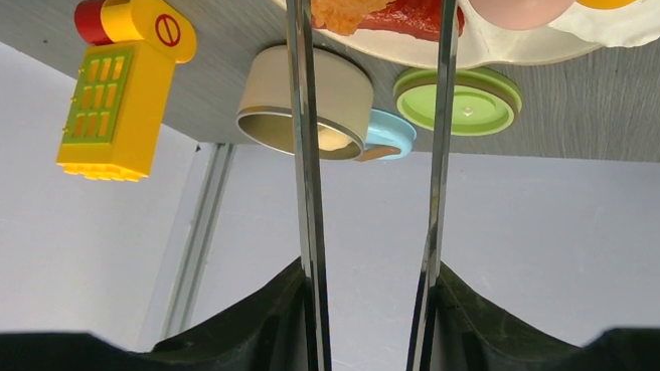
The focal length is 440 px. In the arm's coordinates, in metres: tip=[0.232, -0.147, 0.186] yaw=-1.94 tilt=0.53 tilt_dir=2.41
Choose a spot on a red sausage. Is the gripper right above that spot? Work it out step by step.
Red sausage: at (406, 20)
Spot straight below the gripper: above the image
Error right in the image ≈ -0.009 m
Error up in the image ≈ -0.058 m
Image right, in the arm's axes = (cos(yaw), sin(yaw)) = (cos(-1.94), sin(-1.94)) = (-0.361, -0.933)
Image up, in the arm's axes = (-sin(yaw), cos(yaw)) = (0.933, -0.361)
Move = error right · image right + error up · image up = -0.009 · (-0.361, -0.933) + (-0.058) · (0.933, -0.361) = (-0.051, 0.029) m
New position = tip + move = (0.232, -0.147) + (-0.051, 0.029) = (0.181, -0.118) m
Length of the move = √((-0.051)² + 0.029²) = 0.059 m
Lined up (within 0.02 m)? 0.059 ≥ 0.02, so no
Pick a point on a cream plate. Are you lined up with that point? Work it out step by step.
Cream plate: at (423, 53)
Spot straight below the gripper: above the image
Error right in the image ≈ 0.003 m
Error up in the image ≈ -0.105 m
Image right, in the arm's axes = (cos(yaw), sin(yaw)) = (cos(-1.94), sin(-1.94)) = (-0.361, -0.933)
Image up, in the arm's axes = (-sin(yaw), cos(yaw)) = (0.933, -0.361)
Move = error right · image right + error up · image up = 0.003 · (-0.361, -0.933) + (-0.105) · (0.933, -0.361) = (-0.099, 0.035) m
New position = tip + move = (0.232, -0.147) + (-0.099, 0.035) = (0.133, -0.112) m
Length of the move = √((-0.099)² + 0.035²) = 0.105 m
Lined up (within 0.02 m)? 0.105 ≥ 0.02, so no
